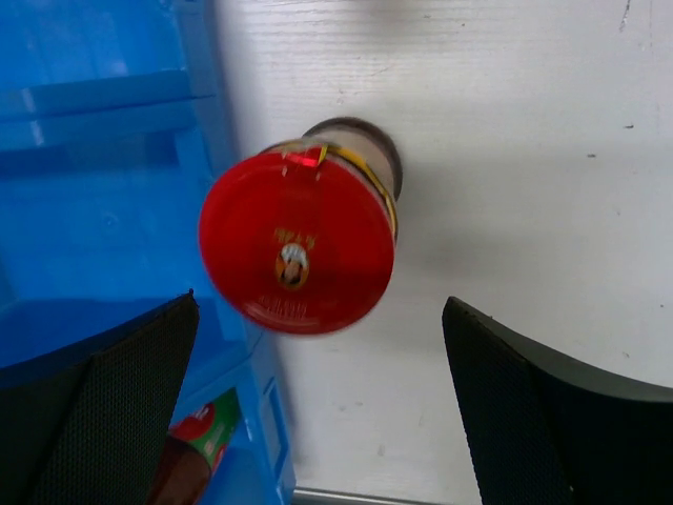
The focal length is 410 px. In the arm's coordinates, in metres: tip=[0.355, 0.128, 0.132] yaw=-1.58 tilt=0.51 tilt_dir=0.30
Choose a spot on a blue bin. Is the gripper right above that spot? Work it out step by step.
Blue bin: at (76, 123)
Spot straight below the gripper: (319, 304)
Gap right in the picture: about -0.108 m
Gap up in the picture: about 0.059 m
Picture right, in the arm's axes = (cos(yaw), sin(yaw)) = (cos(-1.58), sin(-1.58)) = (-0.009, -1.000)
Picture up, in the arm's axes = (-sin(yaw), cos(yaw)) = (1.000, -0.009)
Move = gap right * picture right + gap up * picture up = -0.108 * (-0.009, -1.000) + 0.059 * (1.000, -0.009) = (0.060, 0.107) m
Target = tip + move = (0.355, 0.128) + (0.060, 0.107) = (0.415, 0.235) m
Distance to move = sqrt(0.060^2 + 0.107^2) = 0.123 m
Lined up (within 0.02 m)? 0.123 >= 0.02, so no
